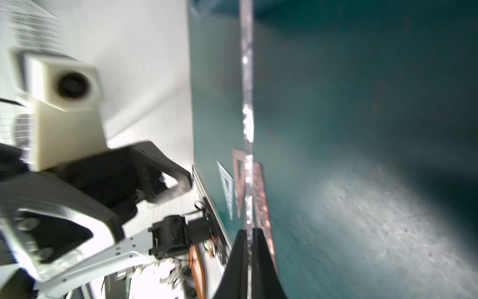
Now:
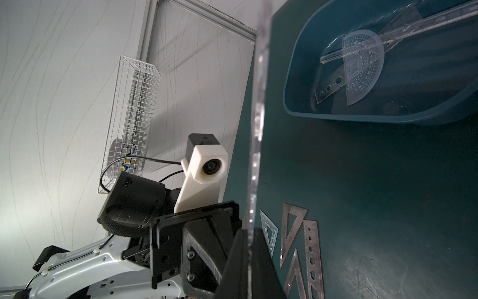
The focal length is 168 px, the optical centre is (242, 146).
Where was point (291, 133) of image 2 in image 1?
[229, 57]
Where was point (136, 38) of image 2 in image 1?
out of view
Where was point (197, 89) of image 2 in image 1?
[122, 29]
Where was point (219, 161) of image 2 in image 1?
moved
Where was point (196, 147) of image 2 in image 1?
moved
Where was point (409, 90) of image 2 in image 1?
out of view
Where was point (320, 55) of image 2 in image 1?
out of view
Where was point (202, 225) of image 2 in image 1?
moved
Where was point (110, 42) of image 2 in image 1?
out of view
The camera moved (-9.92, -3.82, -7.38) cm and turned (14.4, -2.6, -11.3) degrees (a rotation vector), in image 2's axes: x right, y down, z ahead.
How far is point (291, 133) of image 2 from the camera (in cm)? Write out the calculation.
Same point in image 1: (229, 57)
Lens distortion: small, but non-square pixels can throw off triangulation
Estimated depth ≈ 37.9 cm
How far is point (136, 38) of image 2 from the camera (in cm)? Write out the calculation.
Same point in image 1: out of view, so can't triangulate
Estimated depth ≈ 56.2 cm
